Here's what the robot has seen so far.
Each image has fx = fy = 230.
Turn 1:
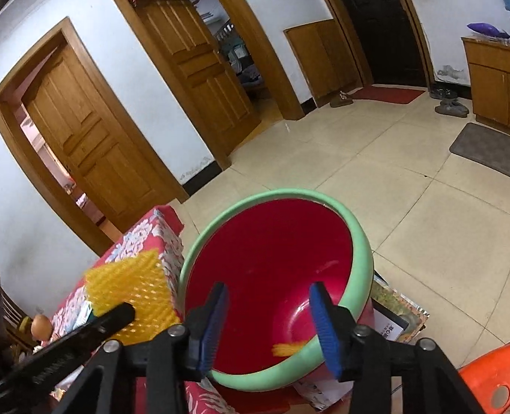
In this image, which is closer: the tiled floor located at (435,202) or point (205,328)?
Point (205,328).
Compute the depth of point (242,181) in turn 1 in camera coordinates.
~64.4 in.
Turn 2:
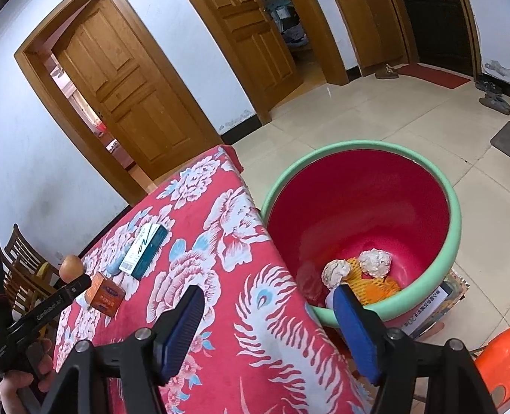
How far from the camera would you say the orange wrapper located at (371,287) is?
~14.1 in.
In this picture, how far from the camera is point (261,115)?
~72.0 in.
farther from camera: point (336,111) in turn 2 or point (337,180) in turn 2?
Point (336,111) in turn 2.
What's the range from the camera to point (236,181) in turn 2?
~13.2 in.
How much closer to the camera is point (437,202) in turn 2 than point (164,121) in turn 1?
54.6 in.
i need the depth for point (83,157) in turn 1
~64.8 in.
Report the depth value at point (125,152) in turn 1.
~68.0 in.
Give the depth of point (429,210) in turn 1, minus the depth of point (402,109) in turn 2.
-19.3 in.
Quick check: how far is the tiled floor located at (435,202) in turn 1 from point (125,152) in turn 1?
~85.1 in.
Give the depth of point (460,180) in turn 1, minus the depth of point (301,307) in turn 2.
22.0 in.
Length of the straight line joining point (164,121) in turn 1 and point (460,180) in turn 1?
~75.0 in.
